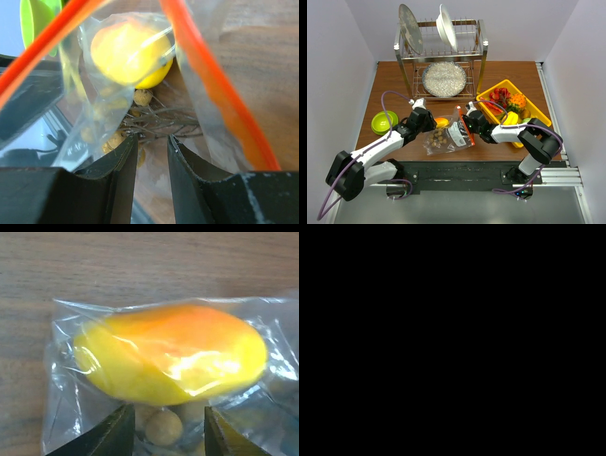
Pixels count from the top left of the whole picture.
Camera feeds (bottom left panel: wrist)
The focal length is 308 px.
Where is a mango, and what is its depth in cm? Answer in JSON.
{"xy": [173, 353], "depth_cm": 16.5}
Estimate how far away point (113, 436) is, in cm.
10.2
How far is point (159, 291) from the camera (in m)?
0.217
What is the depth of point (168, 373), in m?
0.163
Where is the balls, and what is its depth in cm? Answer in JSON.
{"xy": [164, 426], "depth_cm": 20.6}
